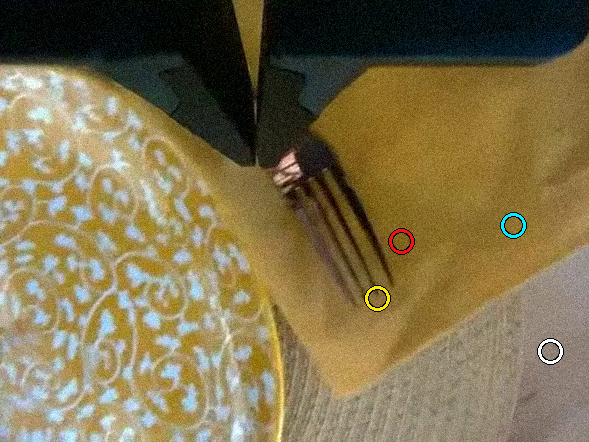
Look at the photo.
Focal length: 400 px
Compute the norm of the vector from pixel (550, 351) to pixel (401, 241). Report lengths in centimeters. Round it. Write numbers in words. five centimetres
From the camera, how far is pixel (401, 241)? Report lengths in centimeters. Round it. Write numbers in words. twelve centimetres
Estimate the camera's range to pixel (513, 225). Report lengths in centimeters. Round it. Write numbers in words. ten centimetres
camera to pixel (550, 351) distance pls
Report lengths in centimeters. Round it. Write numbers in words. twelve centimetres
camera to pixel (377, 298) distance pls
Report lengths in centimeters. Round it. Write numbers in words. twelve centimetres
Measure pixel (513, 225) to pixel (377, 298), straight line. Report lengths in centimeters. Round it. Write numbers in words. four centimetres
